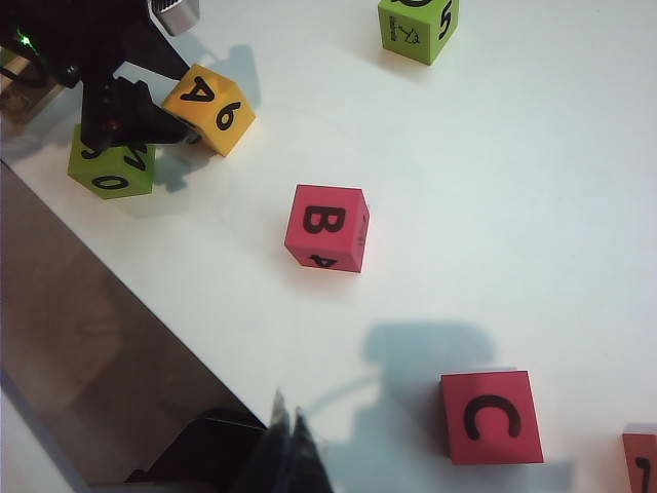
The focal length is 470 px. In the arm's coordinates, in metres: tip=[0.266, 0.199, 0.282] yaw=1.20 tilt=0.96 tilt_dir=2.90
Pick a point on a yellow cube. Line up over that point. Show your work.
Yellow cube: pixel (206, 98)
Spot straight below the gripper: (390, 440)
Gap right in the image ≈ -0.145 m
Gap up in the image ≈ 0.266 m
Image right, in the arm's axes = (cos(yaw), sin(yaw)) = (cos(1.20), sin(1.20)) = (0.362, 0.932)
Image up, in the arm's axes = (-sin(yaw), cos(yaw)) = (-0.932, 0.362)
Move = gap right * image right + gap up * image up = -0.145 * (0.362, 0.932) + 0.266 * (-0.932, 0.362) = (-0.300, -0.039) m
Target = tip + move = (0.266, 0.199) + (-0.300, -0.039) = (-0.034, 0.160) m
Distance to move = sqrt((-0.300)^2 + (-0.039)^2) = 0.303 m
Lined up to begin with (within 0.02 m)? 0.303 >= 0.02, so no
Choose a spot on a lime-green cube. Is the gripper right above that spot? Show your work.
Lime-green cube: pixel (117, 172)
Spot straight below the gripper: (390, 440)
Gap right in the image ≈ -0.225 m
Gap up in the image ≈ 0.208 m
Image right, in the arm's axes = (cos(yaw), sin(yaw)) = (cos(1.20), sin(1.20)) = (0.362, 0.932)
Image up, in the arm's axes = (-sin(yaw), cos(yaw)) = (-0.932, 0.362)
Move = gap right * image right + gap up * image up = -0.225 * (0.362, 0.932) + 0.208 * (-0.932, 0.362) = (-0.275, -0.134) m
Target = tip + move = (0.266, 0.199) + (-0.275, -0.134) = (-0.009, 0.065) m
Distance to move = sqrt((-0.275)^2 + (-0.134)^2) = 0.306 m
Lined up (within 0.02 m)? 0.306 >= 0.02, so no
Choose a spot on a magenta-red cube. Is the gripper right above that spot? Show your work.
Magenta-red cube: pixel (330, 216)
Spot straight below the gripper: (390, 440)
Gap right in the image ≈ -0.036 m
Gap up in the image ≈ 0.149 m
Image right, in the arm's axes = (cos(yaw), sin(yaw)) = (cos(1.20), sin(1.20)) = (0.362, 0.932)
Image up, in the arm's axes = (-sin(yaw), cos(yaw)) = (-0.932, 0.362)
Move = gap right * image right + gap up * image up = -0.036 * (0.362, 0.932) + 0.149 * (-0.932, 0.362) = (-0.152, 0.020) m
Target = tip + move = (0.266, 0.199) + (-0.152, 0.020) = (0.114, 0.219) m
Distance to move = sqrt((-0.152)^2 + 0.020^2) = 0.153 m
Lined up (within 0.02 m)? 0.153 >= 0.02, so no
